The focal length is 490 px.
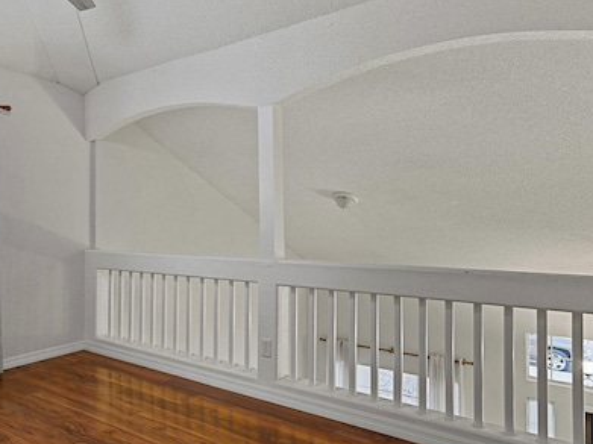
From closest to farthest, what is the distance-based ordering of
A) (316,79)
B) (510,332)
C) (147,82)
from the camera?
(510,332)
(316,79)
(147,82)

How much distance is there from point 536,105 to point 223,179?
317 centimetres

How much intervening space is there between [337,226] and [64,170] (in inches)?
118

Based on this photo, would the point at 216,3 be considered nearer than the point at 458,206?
Yes

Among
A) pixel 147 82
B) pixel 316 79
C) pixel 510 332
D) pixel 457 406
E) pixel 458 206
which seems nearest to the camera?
pixel 510 332

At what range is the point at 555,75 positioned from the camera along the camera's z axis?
303 centimetres

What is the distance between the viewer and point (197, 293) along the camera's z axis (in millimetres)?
5796

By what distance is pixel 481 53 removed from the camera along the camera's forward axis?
3.01 metres

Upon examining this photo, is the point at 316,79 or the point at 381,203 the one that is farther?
the point at 381,203

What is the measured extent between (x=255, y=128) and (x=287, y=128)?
0.41m

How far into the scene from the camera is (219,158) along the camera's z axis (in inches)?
197

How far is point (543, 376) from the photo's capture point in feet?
7.76

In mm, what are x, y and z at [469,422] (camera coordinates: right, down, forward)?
(855, 1004, 2585)

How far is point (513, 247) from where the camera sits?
5191mm

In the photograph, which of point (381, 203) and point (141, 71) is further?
point (381, 203)

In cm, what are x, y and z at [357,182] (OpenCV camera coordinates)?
(55, -37, 467)

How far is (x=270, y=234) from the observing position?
3.13 meters

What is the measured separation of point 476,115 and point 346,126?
3.07 feet

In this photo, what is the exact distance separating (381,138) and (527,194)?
1.31 metres

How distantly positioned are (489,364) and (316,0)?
18.4 ft

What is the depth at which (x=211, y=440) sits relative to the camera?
2.49 meters

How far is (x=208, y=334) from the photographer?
5566mm

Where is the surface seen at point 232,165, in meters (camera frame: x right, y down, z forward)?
(-0.67, -0.59, 5.10)
